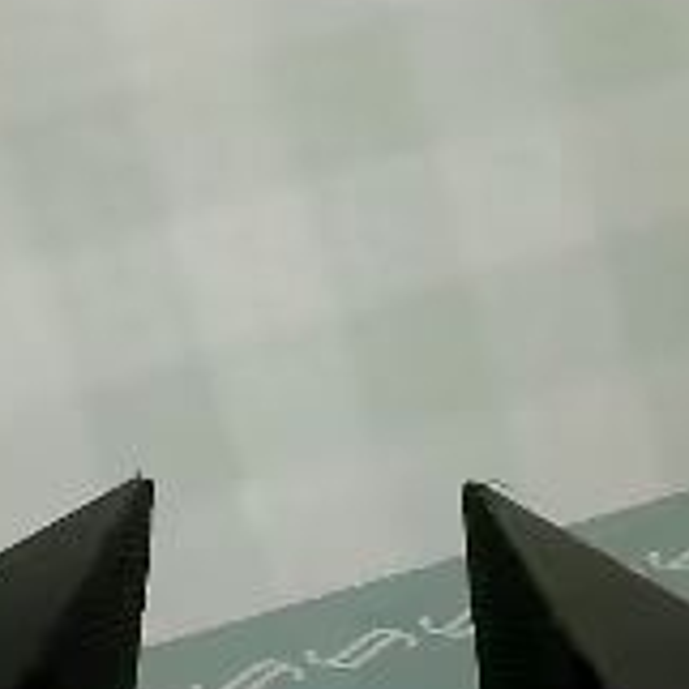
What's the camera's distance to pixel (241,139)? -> approximately 28.3 cm
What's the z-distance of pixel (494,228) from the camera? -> approximately 28.7 cm
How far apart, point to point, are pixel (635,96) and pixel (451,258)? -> approximately 6.8 cm
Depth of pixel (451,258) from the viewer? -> approximately 28.7 cm
